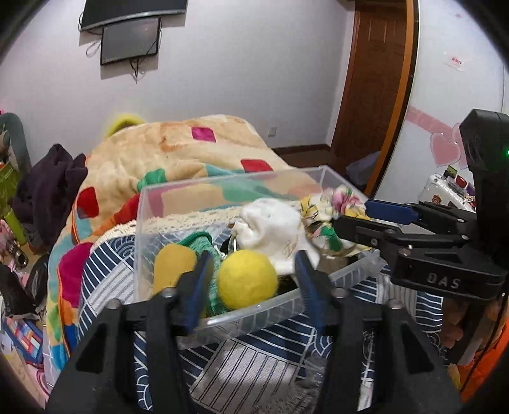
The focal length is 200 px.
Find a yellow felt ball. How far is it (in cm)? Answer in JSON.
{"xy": [246, 276], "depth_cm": 12.8}
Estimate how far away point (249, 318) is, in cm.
11.4
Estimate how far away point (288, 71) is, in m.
1.423
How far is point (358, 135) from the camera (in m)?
1.773
